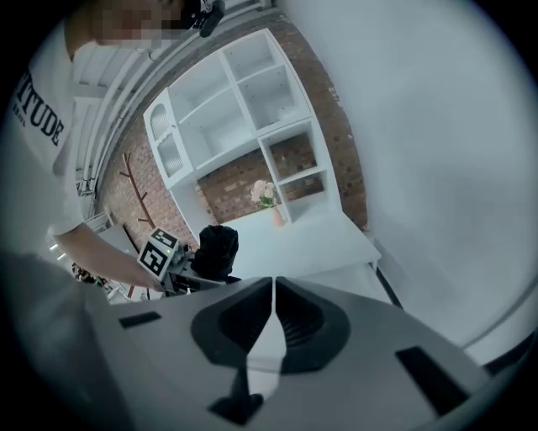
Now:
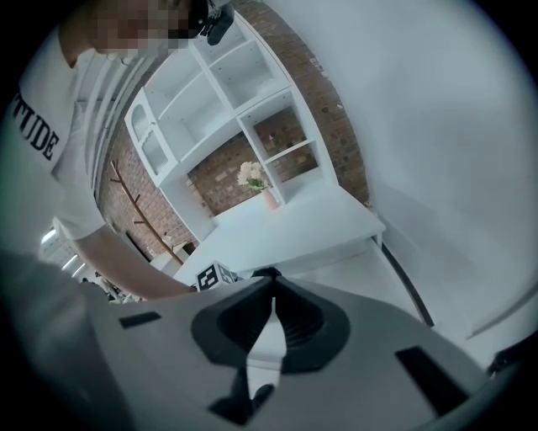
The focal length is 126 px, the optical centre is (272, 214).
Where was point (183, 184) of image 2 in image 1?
[192, 189]
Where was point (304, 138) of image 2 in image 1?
[315, 163]
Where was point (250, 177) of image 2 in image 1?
[263, 195]
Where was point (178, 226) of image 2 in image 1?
[179, 229]
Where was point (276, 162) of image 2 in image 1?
[288, 183]
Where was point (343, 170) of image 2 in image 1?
[346, 195]
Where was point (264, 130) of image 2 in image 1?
[278, 150]
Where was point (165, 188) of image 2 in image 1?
[175, 191]
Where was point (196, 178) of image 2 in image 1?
[205, 184]
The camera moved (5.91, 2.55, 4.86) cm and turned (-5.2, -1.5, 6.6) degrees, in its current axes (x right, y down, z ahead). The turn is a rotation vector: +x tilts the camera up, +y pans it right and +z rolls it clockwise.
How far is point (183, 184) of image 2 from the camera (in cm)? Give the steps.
Match in image 1: (192, 189)
Lens distortion: too large to triangulate
Depth ≈ 88.0 cm
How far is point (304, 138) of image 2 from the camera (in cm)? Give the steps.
Match in image 1: (315, 163)
Lens distortion: too large to triangulate
Depth ≈ 75.2 cm
